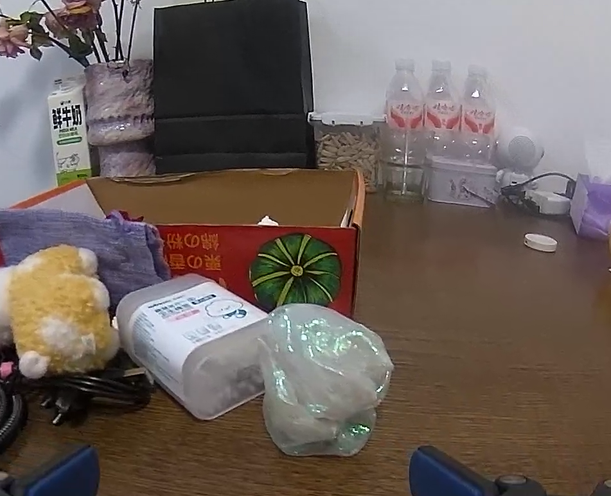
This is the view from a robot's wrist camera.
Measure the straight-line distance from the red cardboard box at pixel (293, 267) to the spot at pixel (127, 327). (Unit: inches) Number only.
4.4
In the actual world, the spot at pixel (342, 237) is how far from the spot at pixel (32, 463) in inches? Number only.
8.5
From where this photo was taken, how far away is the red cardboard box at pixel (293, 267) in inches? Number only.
12.0
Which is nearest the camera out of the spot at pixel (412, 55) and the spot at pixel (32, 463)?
spot at pixel (32, 463)
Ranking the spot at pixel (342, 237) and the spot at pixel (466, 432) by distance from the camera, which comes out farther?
spot at pixel (342, 237)
